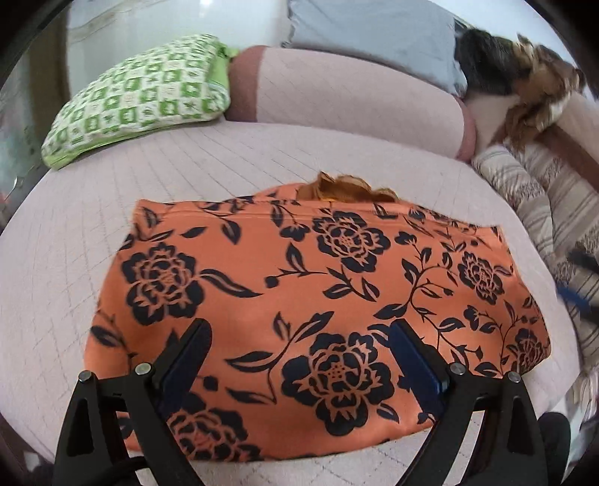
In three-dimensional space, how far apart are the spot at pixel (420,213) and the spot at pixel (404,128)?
Close to 416 millimetres.
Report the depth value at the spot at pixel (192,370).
83 millimetres, roughly.
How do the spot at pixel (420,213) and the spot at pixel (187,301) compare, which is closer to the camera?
I'd say the spot at pixel (187,301).
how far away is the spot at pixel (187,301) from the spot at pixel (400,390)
Roughly 176 millimetres in a straight line.
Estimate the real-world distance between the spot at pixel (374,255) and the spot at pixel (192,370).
About 193 millimetres, straight-line.
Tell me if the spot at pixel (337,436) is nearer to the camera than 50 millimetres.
no
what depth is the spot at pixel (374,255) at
223 millimetres or so.
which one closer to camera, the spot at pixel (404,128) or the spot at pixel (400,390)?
It's the spot at pixel (400,390).
